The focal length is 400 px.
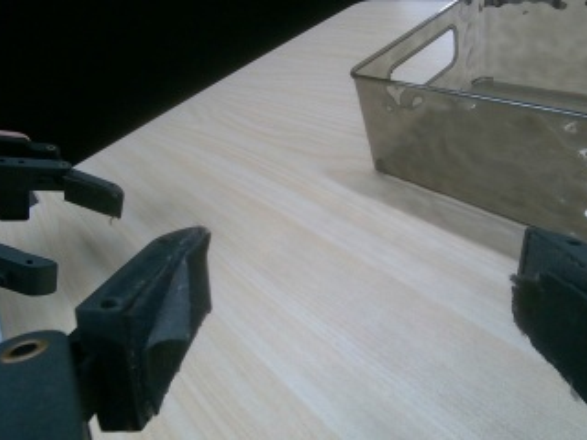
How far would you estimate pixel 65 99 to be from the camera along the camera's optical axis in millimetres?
801

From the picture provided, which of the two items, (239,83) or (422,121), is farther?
(239,83)

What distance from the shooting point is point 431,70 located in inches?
15.05

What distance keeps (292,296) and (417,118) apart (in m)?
0.126

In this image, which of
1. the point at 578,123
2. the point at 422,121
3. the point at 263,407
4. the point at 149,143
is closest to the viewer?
the point at 578,123

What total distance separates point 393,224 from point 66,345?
0.211m

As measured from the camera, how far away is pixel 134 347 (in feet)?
0.220

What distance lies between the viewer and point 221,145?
397mm

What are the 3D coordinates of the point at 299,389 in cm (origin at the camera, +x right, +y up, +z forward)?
(0.3, -8.2, 19.2)

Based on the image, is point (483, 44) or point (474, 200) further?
point (483, 44)

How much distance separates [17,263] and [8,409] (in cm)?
19.4

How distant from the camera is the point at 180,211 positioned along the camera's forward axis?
33.2 centimetres

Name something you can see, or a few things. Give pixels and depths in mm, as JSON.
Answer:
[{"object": "tray", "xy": [521, 156], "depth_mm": 186}]

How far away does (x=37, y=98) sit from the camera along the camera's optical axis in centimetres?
77.0

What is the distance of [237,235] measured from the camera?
11.39 inches

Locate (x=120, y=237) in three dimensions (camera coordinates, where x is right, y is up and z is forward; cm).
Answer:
(-13.9, -1.4, 33.1)

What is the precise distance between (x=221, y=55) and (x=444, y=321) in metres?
0.958

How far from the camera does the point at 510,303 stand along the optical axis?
18.9 cm
